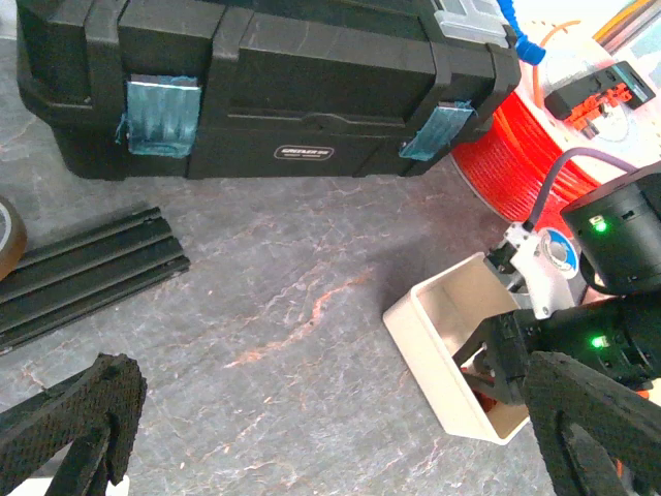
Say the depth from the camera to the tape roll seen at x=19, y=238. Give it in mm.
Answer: ~292 mm
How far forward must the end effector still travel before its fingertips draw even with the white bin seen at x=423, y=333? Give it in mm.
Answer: ~223 mm
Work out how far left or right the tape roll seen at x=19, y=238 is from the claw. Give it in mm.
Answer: left by 236 mm
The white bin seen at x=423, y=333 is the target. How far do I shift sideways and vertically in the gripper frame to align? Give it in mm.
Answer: right by 75 mm, then down by 149 mm
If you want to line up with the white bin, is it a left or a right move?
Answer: right
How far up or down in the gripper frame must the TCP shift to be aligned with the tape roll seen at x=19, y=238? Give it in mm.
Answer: down by 45 mm
